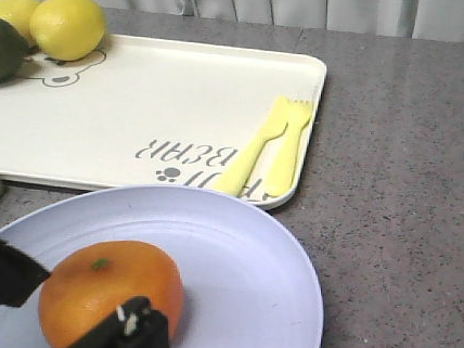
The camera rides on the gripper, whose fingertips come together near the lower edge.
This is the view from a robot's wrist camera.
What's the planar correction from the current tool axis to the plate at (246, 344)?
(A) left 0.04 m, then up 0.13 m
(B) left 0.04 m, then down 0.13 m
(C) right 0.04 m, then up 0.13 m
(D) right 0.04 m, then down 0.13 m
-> B
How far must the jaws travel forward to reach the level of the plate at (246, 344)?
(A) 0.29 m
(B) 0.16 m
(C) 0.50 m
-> B
